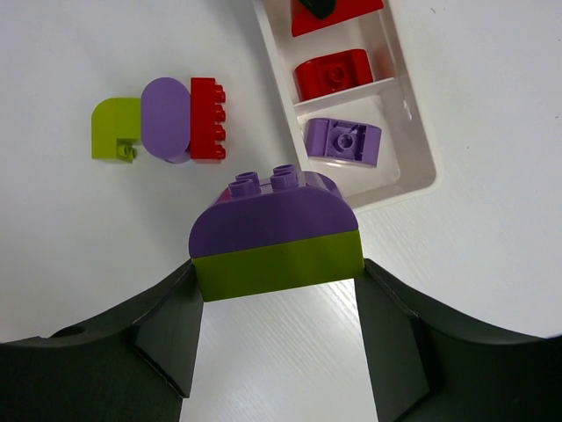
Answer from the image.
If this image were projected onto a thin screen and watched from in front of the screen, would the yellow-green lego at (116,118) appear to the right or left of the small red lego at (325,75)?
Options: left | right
left

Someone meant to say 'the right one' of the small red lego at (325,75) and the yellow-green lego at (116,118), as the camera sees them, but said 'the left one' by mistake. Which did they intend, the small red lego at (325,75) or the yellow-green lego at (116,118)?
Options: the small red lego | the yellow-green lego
the small red lego

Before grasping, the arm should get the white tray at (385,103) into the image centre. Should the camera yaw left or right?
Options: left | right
right

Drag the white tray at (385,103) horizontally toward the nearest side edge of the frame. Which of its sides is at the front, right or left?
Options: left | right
right

